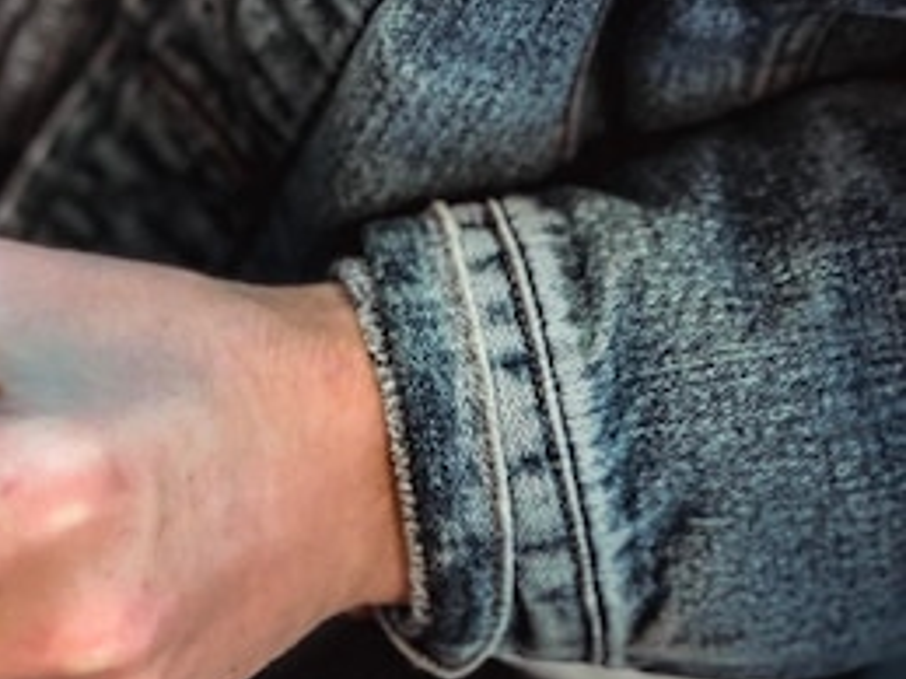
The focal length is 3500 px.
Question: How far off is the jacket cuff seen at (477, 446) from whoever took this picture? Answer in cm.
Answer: 65

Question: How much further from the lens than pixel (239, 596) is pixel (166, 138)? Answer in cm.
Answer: 12

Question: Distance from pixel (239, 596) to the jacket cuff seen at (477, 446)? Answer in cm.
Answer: 5

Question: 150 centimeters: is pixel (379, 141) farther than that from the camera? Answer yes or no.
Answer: No

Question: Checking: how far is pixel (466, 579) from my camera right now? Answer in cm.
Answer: 66

